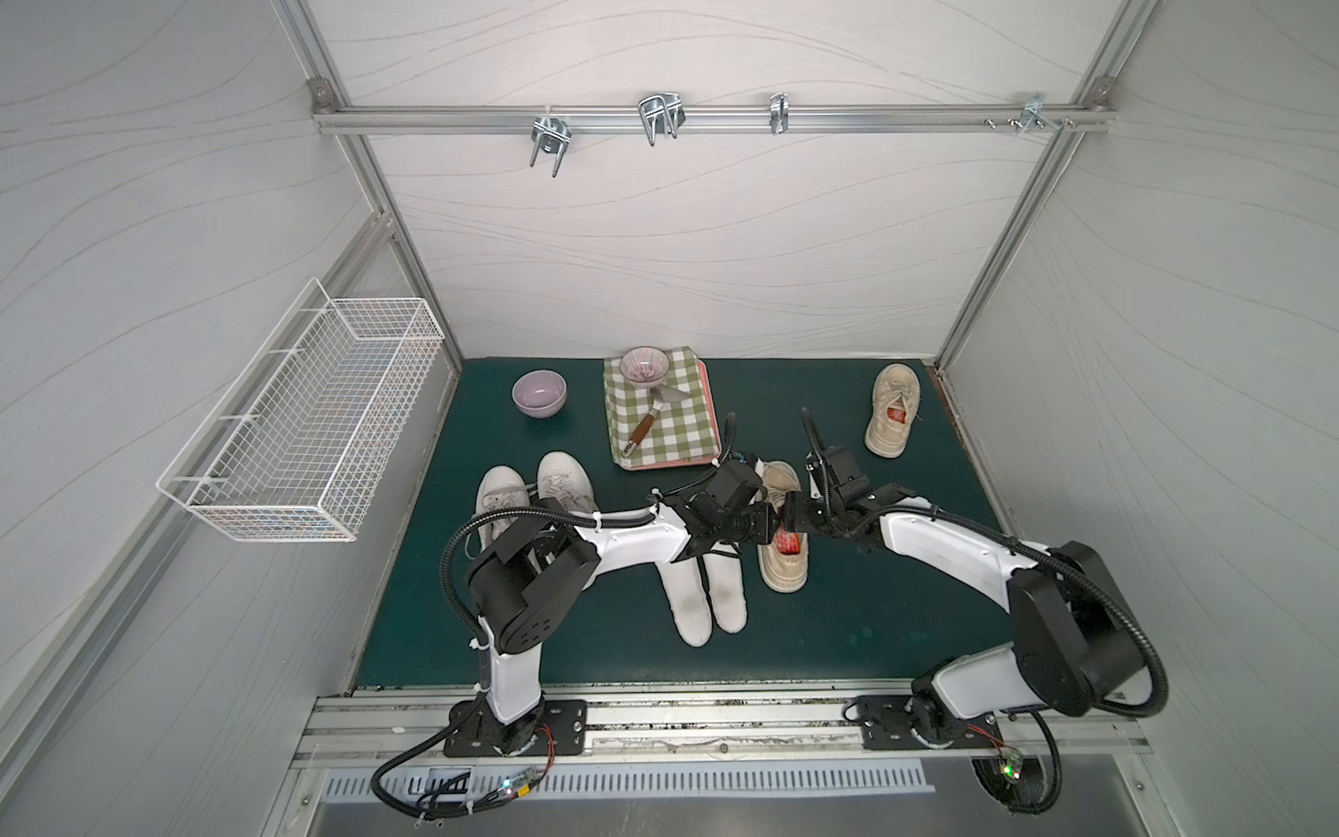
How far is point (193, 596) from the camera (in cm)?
58.7
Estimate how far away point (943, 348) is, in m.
1.232
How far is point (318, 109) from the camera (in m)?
0.777
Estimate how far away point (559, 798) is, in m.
0.704
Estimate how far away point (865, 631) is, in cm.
84.5
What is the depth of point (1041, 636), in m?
0.445
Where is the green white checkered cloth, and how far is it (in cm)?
(682, 430), 110.3 cm
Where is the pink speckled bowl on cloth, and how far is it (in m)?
(641, 365), 1.192 m
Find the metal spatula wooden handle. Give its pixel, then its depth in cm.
(661, 393), 118.3 cm
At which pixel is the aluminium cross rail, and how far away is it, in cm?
(326, 120), 78.5 cm
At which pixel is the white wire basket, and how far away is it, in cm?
(298, 448), 69.4 cm
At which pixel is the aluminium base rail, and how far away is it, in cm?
(627, 724), 76.4 cm
